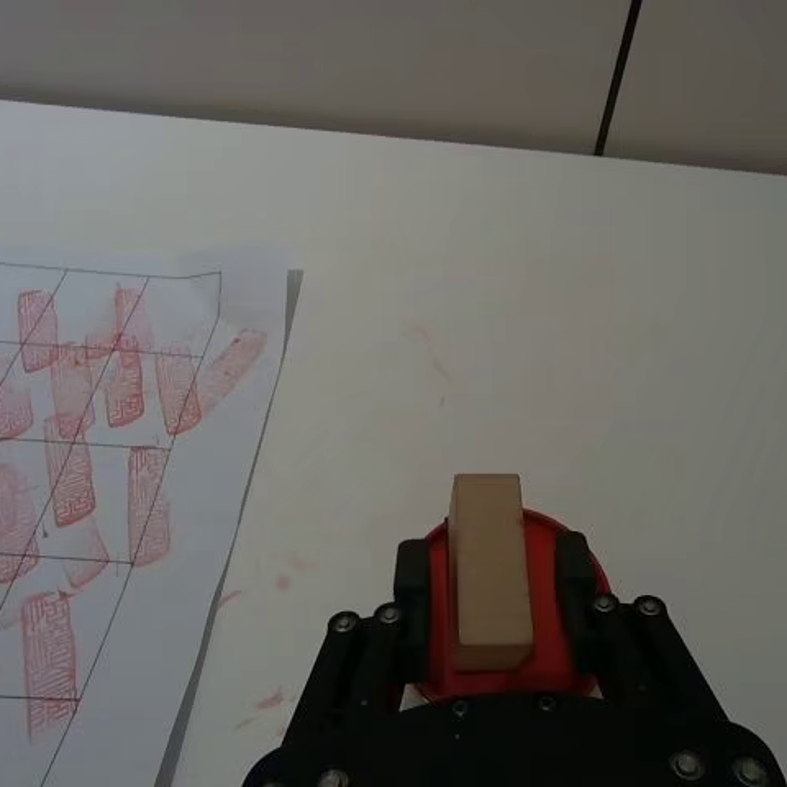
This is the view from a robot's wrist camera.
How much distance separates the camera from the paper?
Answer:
24.1 centimetres
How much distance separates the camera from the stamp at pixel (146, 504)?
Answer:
22.2 centimetres
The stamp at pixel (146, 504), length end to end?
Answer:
4.1 centimetres
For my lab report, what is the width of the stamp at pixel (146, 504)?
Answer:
1.4 centimetres
